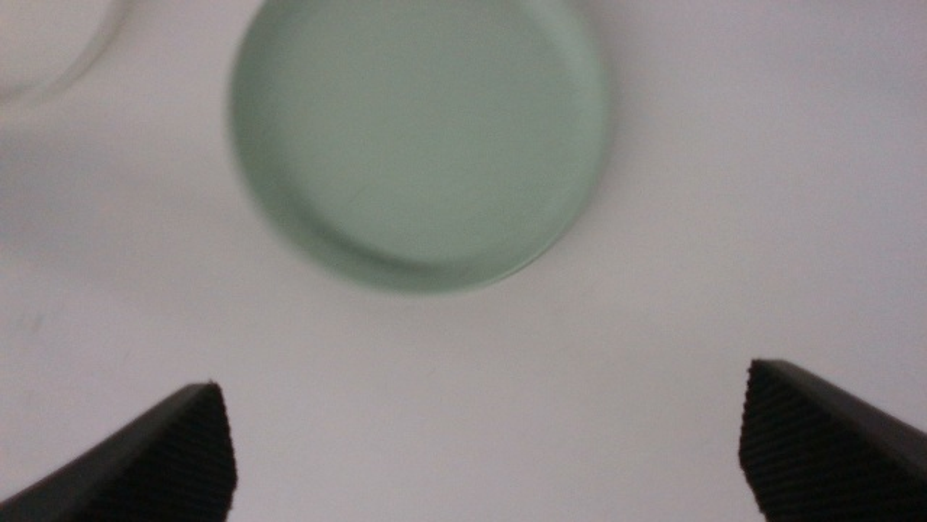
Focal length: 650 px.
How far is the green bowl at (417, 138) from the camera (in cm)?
31.9
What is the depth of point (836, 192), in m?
0.299
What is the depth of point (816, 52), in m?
0.307
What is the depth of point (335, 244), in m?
0.318
